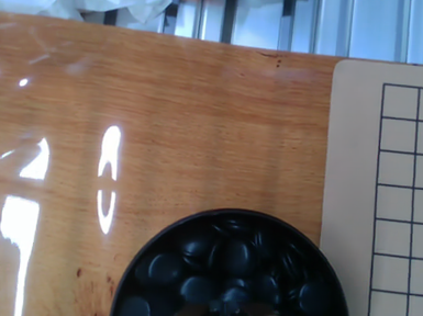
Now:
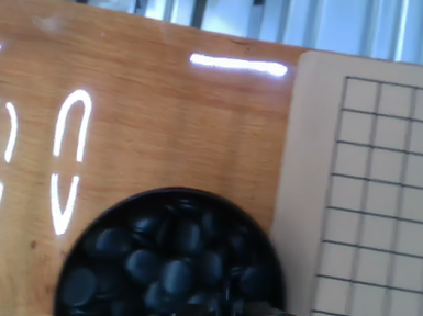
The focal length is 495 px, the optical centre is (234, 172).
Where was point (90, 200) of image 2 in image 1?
[133, 224]
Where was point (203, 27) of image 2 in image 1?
[233, 42]
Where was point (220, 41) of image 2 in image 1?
[251, 55]
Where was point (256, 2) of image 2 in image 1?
[285, 13]
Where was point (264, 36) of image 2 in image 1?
[295, 47]
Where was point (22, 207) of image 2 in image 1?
[63, 236]
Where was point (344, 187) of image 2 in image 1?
[391, 197]
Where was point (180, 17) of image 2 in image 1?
[209, 32]
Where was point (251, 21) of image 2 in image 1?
[281, 32]
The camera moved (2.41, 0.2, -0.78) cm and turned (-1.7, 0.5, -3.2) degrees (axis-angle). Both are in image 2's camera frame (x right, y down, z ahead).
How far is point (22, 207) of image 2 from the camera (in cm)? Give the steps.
Same point in image 1: (63, 236)
Lens distortion: small
Corrected for the turn = (63, 236) rotated by (1.7, -0.5, 3.2) degrees = (56, 212)
Shift in x = 56 − 22 = 34 px
Pixels from centre = 56 − 234 = -178 px
Depth = (focal length × move right − pixels from centre × move ahead) ÷ shift = (495 × 2.41 − (-178) × (-0.78)) ÷ 34 = (1192.95 − 138.84) ÷ 34 = 1054.11 ÷ 34 = 31.0 cm
